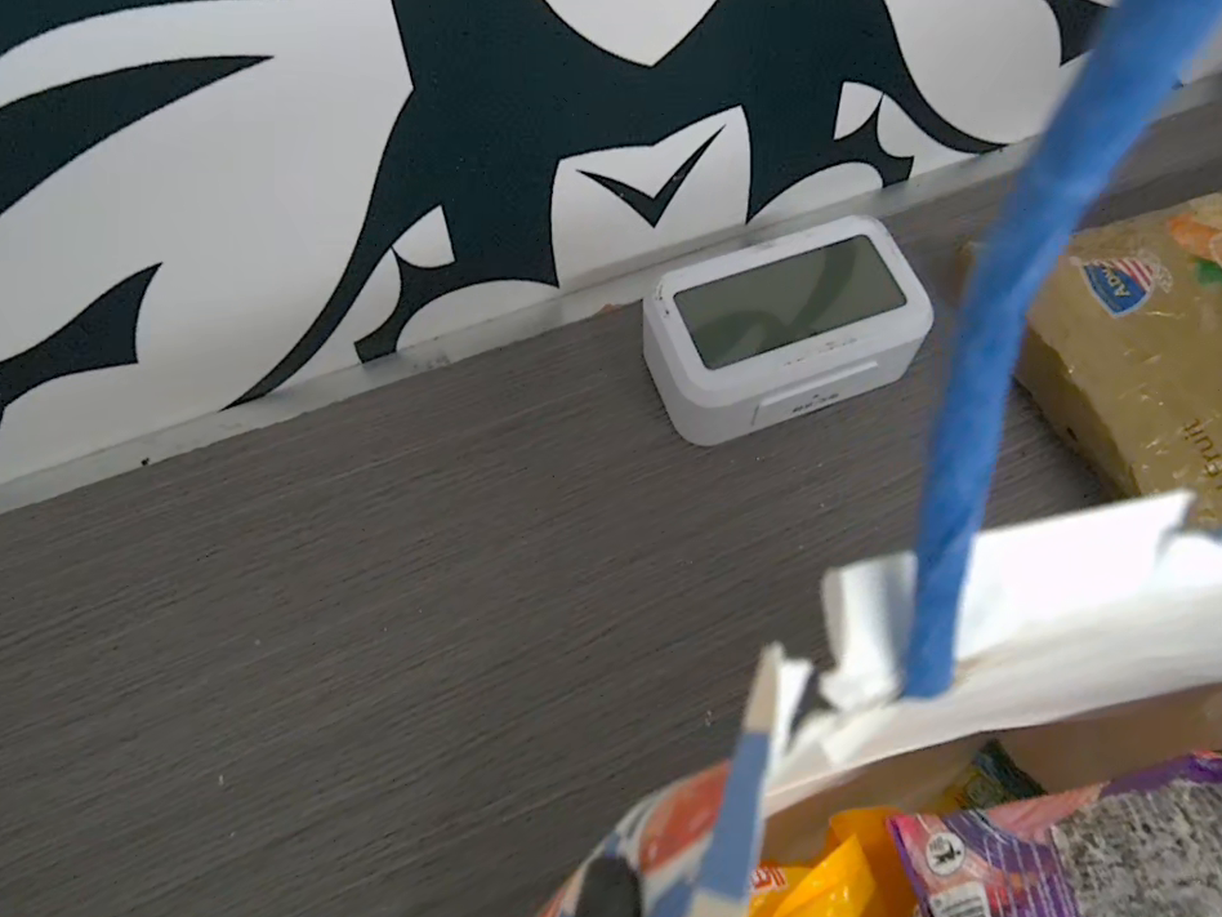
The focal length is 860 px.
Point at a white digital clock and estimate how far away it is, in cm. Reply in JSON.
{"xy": [789, 325], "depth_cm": 42.3}
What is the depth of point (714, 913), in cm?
7.4
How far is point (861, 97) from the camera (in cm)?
51.2
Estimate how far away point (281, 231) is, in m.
0.420
